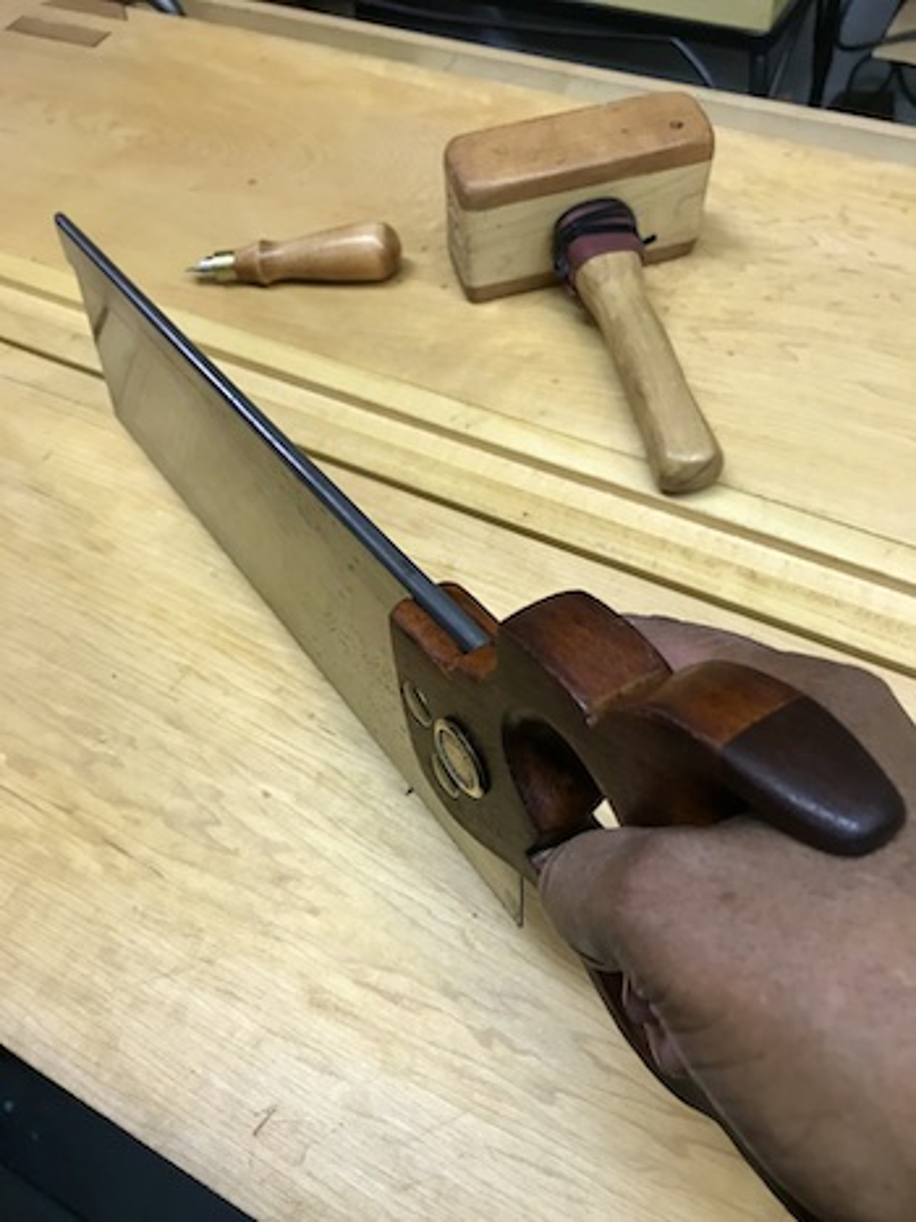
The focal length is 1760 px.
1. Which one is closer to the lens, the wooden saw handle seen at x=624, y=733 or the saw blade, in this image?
The wooden saw handle, it seems.
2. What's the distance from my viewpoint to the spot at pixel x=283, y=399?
I'd say 54.5cm.
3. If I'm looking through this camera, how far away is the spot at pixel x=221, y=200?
Somewhere near 61.9cm.
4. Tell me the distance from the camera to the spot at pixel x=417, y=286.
The depth is 57.8cm.
